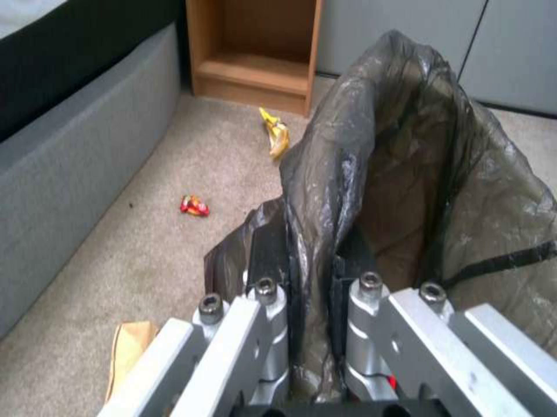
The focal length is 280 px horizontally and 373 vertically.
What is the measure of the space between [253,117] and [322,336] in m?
0.803

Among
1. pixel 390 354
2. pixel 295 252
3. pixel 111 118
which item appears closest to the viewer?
pixel 390 354

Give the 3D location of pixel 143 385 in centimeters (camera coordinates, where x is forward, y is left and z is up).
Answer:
(7.0, 3.3, -3.2)

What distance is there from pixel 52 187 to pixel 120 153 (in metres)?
0.162

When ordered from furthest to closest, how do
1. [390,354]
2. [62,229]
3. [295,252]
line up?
1. [62,229]
2. [295,252]
3. [390,354]

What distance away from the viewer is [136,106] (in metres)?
0.600

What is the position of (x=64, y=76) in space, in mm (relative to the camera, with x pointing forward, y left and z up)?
(426, 322, 154)

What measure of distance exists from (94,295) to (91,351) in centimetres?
7.9

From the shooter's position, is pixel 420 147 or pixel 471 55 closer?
pixel 420 147

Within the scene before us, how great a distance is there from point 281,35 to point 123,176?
70.9 centimetres

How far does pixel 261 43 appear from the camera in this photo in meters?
1.069

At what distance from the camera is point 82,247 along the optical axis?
0.505 m

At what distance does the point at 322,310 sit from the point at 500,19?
1.145m

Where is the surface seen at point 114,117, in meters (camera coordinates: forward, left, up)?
(0.531, 0.307, 0.133)

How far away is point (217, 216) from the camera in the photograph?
58.8 centimetres

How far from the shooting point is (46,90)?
0.400m

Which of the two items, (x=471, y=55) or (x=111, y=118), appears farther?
(x=471, y=55)

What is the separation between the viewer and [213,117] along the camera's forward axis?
2.766ft

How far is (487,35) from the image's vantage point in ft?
2.994

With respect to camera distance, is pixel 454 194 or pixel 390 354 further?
pixel 454 194

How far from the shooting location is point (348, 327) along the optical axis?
9.8 centimetres

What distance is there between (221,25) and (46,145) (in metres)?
0.784

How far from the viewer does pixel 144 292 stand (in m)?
0.463
